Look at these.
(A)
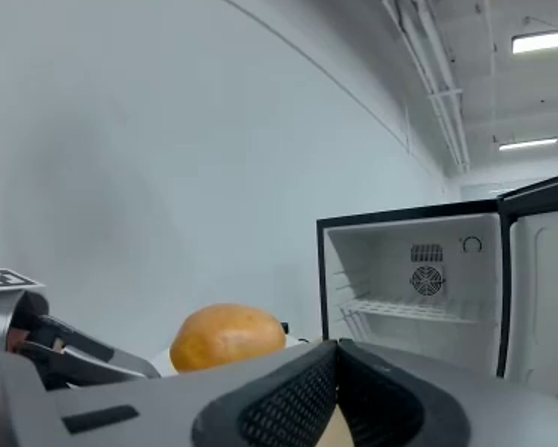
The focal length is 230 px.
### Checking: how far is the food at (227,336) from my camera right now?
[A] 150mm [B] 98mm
A

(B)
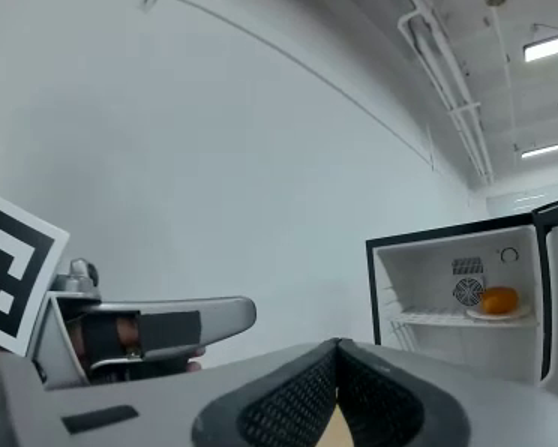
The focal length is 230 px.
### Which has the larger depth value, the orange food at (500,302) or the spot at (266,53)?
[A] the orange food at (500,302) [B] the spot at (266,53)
B

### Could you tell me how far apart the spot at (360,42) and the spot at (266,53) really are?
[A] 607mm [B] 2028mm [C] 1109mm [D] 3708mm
C

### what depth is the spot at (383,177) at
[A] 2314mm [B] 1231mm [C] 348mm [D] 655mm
B

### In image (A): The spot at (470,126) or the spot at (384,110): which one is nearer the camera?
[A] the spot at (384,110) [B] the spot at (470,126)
A

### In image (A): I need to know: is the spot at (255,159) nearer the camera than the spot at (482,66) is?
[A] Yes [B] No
A

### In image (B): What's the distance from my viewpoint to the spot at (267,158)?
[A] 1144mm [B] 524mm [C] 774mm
C

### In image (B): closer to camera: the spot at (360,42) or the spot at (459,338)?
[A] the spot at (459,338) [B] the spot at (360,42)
A

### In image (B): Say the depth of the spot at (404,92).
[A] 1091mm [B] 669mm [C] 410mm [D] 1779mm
D

